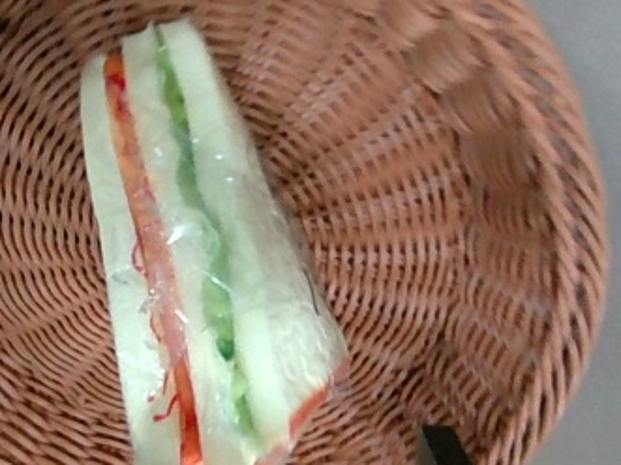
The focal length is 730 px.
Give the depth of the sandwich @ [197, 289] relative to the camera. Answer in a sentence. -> The depth is 20.4 centimeters.
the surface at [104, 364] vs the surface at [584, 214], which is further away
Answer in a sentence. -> The surface at [104, 364], it's more distant.
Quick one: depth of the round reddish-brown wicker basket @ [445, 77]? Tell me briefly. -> 24.9 centimeters or so.
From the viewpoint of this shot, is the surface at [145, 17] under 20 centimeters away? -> no
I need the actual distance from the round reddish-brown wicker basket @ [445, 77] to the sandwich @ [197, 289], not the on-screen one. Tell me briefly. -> About 11.3 centimeters apart.
